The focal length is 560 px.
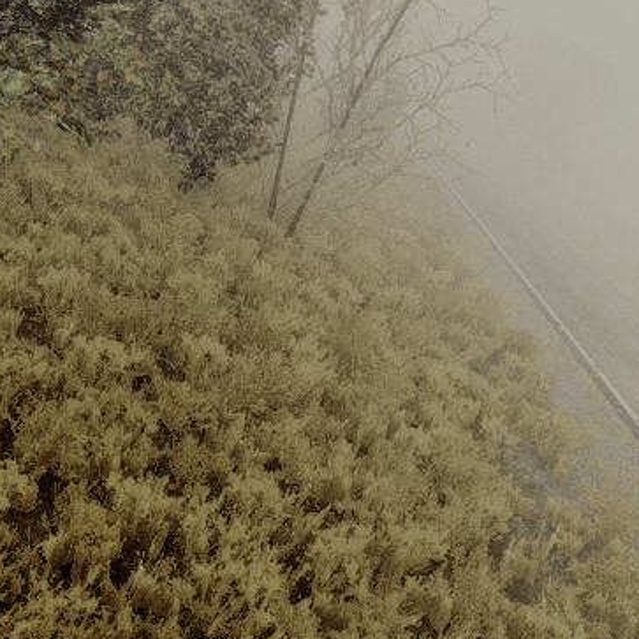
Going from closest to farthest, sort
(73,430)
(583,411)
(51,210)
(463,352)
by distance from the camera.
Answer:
1. (73,430)
2. (51,210)
3. (463,352)
4. (583,411)

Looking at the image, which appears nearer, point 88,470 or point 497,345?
point 88,470

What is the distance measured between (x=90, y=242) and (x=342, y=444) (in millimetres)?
4095

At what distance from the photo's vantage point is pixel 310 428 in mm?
6402

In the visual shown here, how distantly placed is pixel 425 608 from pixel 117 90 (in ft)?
28.7

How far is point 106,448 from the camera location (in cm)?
468

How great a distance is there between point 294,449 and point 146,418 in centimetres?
141

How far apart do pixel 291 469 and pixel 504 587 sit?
2357mm

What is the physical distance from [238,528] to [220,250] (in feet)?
14.1

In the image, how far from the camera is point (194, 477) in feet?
17.1

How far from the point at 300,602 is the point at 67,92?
5147 millimetres

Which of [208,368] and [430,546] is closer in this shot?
[430,546]

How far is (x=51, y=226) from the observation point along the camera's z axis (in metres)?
7.37

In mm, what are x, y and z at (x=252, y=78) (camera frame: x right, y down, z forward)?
(-1089, -3967, 8800)

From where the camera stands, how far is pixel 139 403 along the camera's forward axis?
202 inches

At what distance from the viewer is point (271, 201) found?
10358 millimetres

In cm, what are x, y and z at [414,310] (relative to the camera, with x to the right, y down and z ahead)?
(173, -21, 1013)

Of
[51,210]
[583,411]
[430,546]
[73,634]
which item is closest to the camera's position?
[73,634]

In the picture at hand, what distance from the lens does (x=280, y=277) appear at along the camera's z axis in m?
8.82

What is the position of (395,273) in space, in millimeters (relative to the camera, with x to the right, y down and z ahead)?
(1559, -981, 11346)

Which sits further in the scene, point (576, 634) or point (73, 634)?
point (576, 634)
